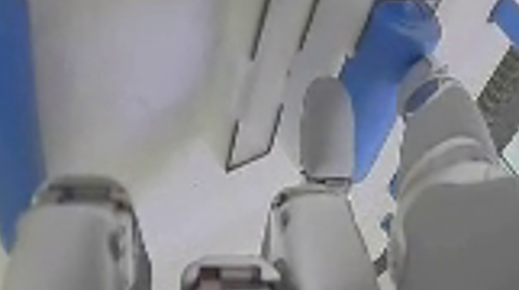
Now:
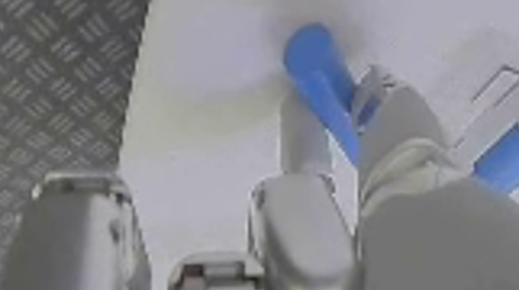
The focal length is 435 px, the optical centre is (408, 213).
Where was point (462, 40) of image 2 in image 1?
out of view
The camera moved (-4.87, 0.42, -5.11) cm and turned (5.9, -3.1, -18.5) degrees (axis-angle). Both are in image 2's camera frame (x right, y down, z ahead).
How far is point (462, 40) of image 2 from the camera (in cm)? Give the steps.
In image 1: out of view, so can't triangulate
Depth by eye ≈ 15.0 cm
